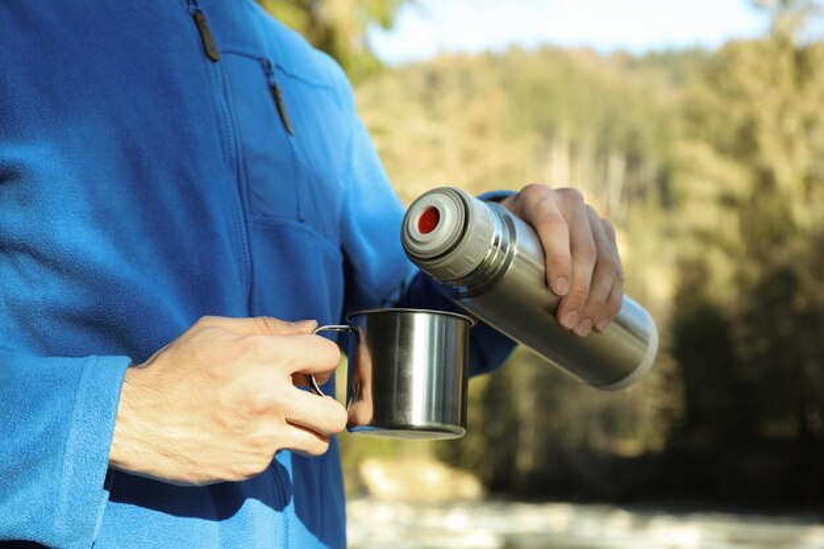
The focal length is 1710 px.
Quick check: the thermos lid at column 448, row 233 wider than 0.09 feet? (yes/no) yes
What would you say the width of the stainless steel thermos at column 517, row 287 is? 0.2 feet
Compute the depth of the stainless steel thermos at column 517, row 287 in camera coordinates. 4.1 feet
